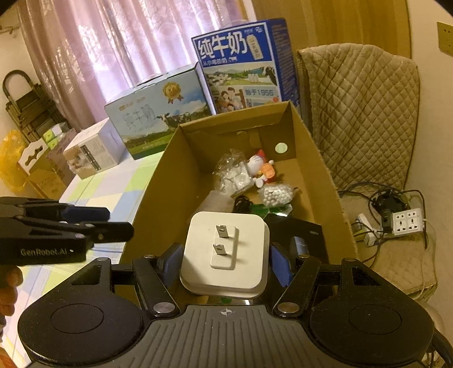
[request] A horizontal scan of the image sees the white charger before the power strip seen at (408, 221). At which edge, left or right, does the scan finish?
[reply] right
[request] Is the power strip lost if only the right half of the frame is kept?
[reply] no
